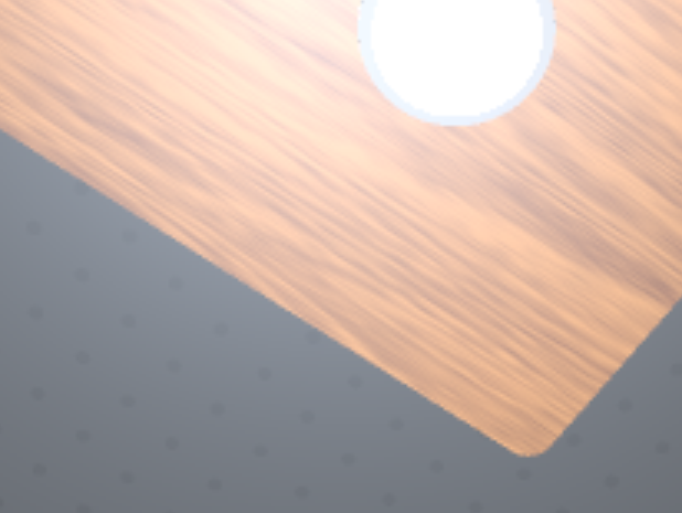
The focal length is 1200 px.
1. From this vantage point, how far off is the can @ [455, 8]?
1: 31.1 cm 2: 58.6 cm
1
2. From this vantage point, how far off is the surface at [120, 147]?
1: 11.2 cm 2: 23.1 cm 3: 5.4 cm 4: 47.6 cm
4
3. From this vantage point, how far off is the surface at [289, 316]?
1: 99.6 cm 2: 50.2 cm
2
